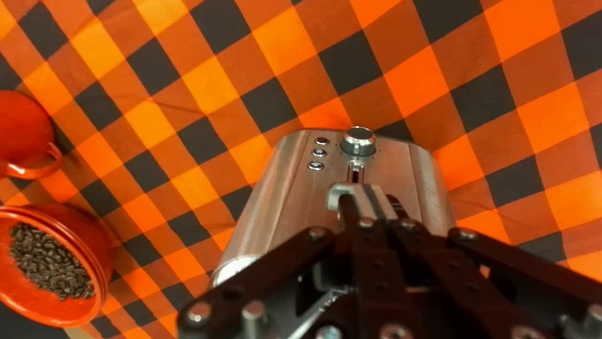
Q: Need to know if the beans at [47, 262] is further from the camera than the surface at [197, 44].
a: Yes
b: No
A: a
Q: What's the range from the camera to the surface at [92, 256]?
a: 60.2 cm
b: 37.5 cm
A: b
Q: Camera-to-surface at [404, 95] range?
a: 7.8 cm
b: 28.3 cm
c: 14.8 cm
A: b
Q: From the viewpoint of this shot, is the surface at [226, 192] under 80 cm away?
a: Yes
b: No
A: a
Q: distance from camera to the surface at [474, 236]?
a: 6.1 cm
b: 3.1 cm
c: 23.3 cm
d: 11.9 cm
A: d
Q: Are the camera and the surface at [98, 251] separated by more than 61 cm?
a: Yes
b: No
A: b
